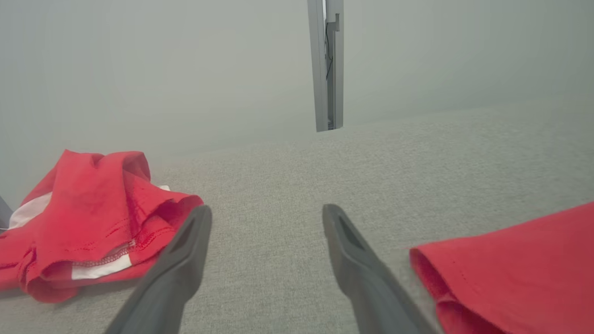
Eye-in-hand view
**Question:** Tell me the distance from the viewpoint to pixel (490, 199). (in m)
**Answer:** 0.245m

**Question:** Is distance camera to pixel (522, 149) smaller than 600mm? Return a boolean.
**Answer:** True

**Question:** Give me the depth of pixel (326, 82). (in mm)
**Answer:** 689mm

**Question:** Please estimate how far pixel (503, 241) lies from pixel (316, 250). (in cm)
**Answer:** 12.2cm

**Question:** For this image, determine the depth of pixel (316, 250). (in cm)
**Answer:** 21.5cm

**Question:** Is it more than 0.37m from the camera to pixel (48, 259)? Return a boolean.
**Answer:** False

